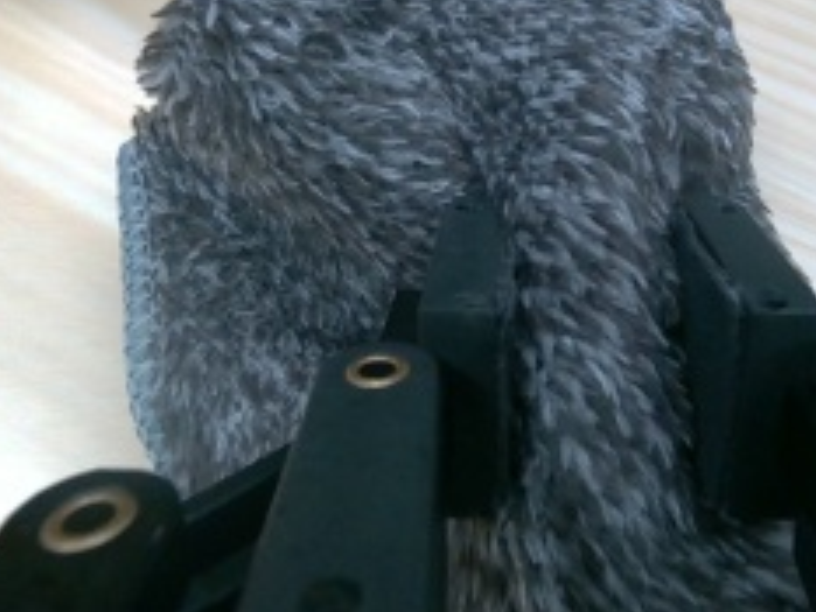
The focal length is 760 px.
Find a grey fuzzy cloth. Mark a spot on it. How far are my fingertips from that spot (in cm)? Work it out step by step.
Where the fingertips would meet: pixel (584, 243), depth ≈ 11.2 cm
Grey fuzzy cloth: pixel (446, 29), depth ≈ 11.8 cm
Forward = object depth − fingertip depth = 11.8 − 11.2 = 0.6 cm
Right of the fingertips ≈ -2.1 cm
Down from the fingertips ≈ -3.3 cm
Distance = √(forward² + right² + down²) = √(0.6² + (-2.1)² + (-3.3)²) = 4.0 cm
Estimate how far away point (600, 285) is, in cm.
8.8
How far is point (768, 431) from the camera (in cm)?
7.7
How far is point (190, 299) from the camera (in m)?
0.109
